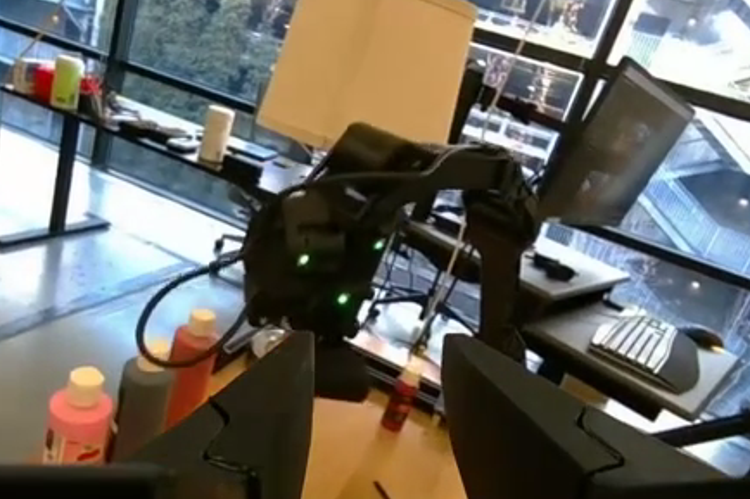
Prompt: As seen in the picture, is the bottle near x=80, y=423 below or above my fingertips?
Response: The bottle near x=80, y=423 appears below the fingertips in the picture.

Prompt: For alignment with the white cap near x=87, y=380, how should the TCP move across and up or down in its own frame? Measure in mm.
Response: Shift 205 mm to the left and 193 mm down.

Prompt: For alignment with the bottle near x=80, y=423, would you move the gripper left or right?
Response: Left, as far as I can tell.

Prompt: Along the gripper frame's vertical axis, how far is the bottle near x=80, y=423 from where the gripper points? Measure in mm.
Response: The up/down offset of the bottle near x=80, y=423 from the tool axis, in the tool frame, is 223 mm down.

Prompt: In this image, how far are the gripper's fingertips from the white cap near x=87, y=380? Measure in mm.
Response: Looks like 409 mm.

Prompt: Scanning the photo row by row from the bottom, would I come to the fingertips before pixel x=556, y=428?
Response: No.

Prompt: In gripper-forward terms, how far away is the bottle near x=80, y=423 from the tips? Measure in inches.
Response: The bottle near x=80, y=423 is 11.0 in ahead.

